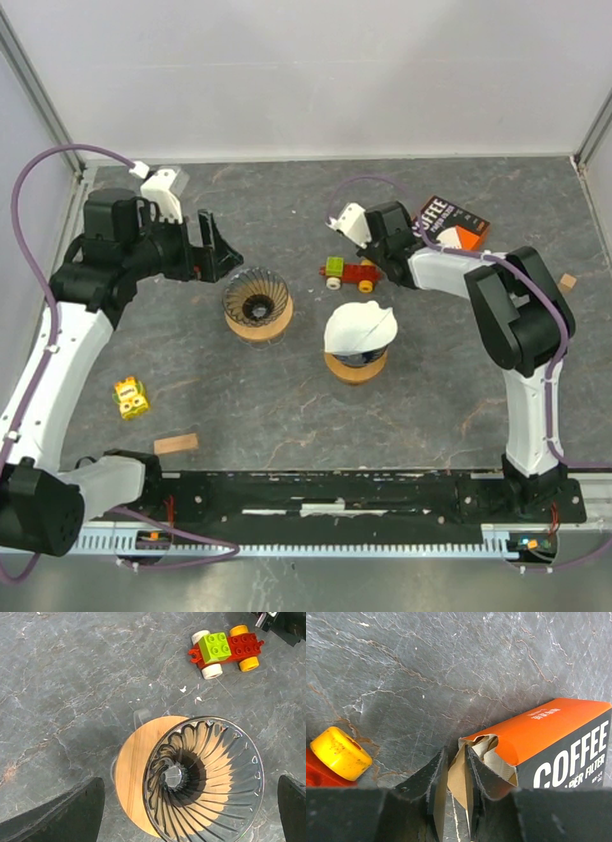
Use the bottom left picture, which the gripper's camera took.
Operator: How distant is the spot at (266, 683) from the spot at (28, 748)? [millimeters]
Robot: 339mm
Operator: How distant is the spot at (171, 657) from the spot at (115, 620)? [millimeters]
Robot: 85mm
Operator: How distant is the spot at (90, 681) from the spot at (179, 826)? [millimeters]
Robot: 220mm
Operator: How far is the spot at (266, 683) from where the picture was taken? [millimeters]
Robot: 458mm
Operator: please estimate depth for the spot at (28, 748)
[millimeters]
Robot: 358mm
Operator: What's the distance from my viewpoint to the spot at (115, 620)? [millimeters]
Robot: 412mm
